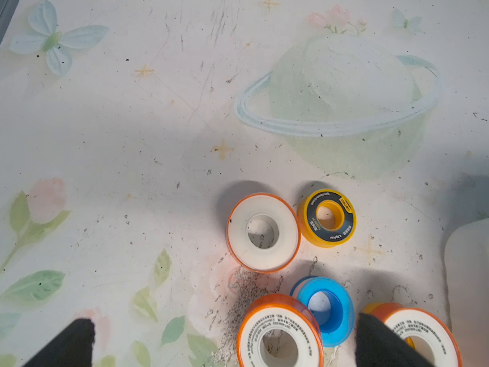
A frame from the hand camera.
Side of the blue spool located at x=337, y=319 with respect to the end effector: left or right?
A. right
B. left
A. right
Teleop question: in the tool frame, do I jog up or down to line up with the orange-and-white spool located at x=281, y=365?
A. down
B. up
A. down
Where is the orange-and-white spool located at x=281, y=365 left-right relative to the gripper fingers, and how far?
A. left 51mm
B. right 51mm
B. right 51mm
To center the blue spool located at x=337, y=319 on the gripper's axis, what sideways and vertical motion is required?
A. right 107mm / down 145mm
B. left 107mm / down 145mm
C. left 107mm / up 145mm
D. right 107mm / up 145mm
A. right 107mm / down 145mm
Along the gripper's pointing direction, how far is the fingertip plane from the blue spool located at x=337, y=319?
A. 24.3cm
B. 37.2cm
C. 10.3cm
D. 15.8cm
C. 10.3cm
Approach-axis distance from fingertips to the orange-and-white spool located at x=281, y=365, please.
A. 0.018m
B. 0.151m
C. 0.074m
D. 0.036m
C. 0.074m
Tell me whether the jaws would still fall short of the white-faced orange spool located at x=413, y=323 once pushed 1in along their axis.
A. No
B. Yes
B. Yes
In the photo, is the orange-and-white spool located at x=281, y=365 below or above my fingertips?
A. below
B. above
A. below
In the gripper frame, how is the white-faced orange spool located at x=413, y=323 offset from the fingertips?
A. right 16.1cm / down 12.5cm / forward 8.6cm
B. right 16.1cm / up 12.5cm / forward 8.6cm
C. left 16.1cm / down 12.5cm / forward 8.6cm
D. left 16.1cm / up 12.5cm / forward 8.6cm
A. right 16.1cm / down 12.5cm / forward 8.6cm
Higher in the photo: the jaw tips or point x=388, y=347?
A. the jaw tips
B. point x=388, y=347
A. the jaw tips
